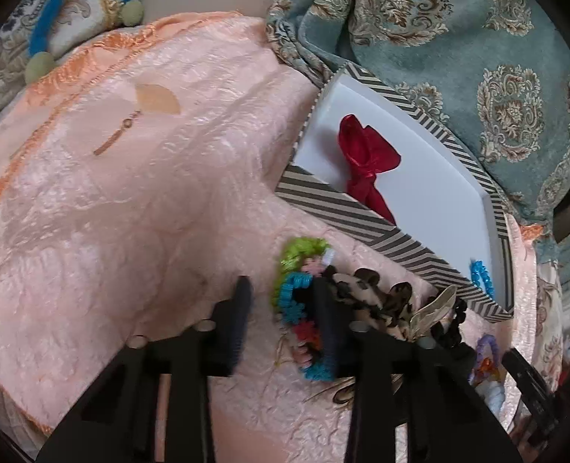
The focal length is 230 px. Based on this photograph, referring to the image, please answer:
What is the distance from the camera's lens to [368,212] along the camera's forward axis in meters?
0.131

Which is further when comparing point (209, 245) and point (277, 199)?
point (277, 199)

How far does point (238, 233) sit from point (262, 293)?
0.125ft

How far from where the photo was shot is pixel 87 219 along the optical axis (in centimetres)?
9.4

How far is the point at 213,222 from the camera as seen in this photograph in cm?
12.1

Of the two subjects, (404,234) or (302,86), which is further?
(302,86)

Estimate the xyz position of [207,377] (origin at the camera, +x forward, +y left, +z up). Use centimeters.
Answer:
(5.9, 2.5, -4.7)

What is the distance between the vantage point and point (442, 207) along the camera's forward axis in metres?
0.222

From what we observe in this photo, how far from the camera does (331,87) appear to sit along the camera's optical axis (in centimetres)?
21.3

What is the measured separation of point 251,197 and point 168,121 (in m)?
0.105

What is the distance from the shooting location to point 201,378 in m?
0.054

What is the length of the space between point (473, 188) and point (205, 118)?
0.402 metres

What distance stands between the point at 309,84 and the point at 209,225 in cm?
22.6

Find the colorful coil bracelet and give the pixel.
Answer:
[300,313]

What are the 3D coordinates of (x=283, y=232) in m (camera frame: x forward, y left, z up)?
(0.145, 0.001, 0.000)

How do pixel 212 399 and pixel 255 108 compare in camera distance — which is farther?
pixel 255 108

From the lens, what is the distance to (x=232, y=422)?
0.087 metres

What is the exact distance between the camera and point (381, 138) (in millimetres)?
188
